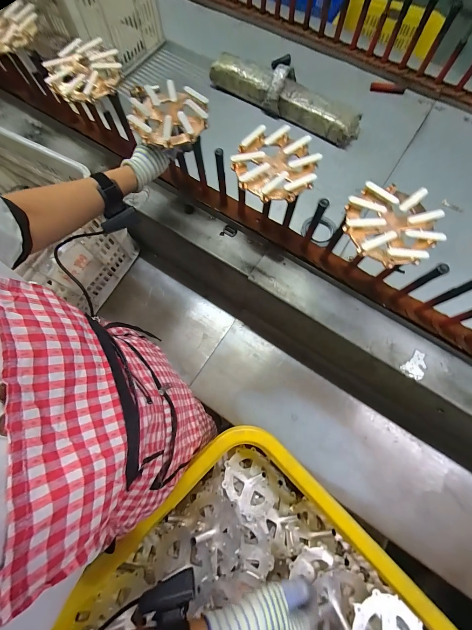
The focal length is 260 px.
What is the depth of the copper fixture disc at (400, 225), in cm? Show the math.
Edges: (344, 214), (444, 214)
Physical size ≈ 14.9 cm
Size in pixels = 444 - 344 = 100 px
Distance from the camera = focal length * physical size / size in pixels = 260 * 14.9 / 100 = 38.7 cm
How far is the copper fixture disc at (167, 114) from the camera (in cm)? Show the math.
Edges: (126, 116), (208, 116)
Physical size ≈ 15.0 cm
Size in pixels = 208 - 126 = 82 px
Distance from the camera = focal length * physical size / size in pixels = 260 * 15.0 / 82 = 47.6 cm
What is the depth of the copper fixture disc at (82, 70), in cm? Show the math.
Edges: (42, 65), (122, 65)
Physical size ≈ 15.9 cm
Size in pixels = 122 - 42 = 80 px
Distance from the camera = focal length * physical size / size in pixels = 260 * 15.9 / 80 = 51.7 cm
